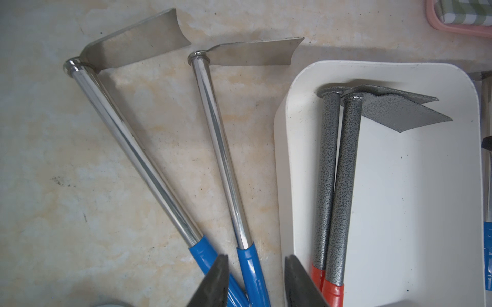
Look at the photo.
What's the span of the blade @ [154, 36] along its longest direction? In cm, please. Roughly is fine. Return JSON.
=> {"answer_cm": 11}
I'm wondering whether the blade @ [154, 36] is less wide than 1.9 cm. Return JSON.
=> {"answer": false}
What distance separates the speckled rough-coated shaft @ [352, 110] from the blade @ [154, 36]? In cm, please. Roughly is fine. Return JSON.
=> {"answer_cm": 26}
